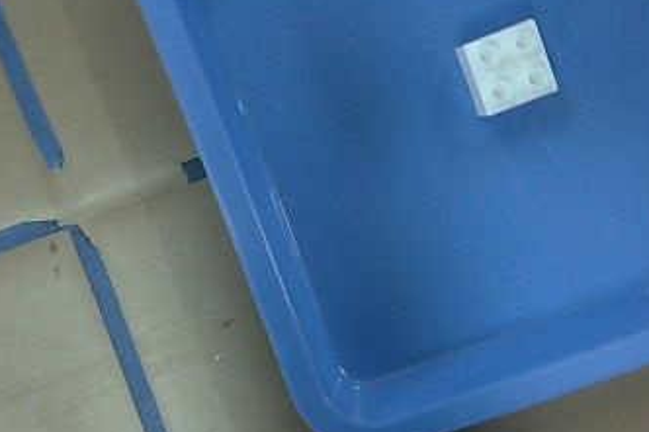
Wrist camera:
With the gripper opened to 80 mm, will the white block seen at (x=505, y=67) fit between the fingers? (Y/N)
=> Y.
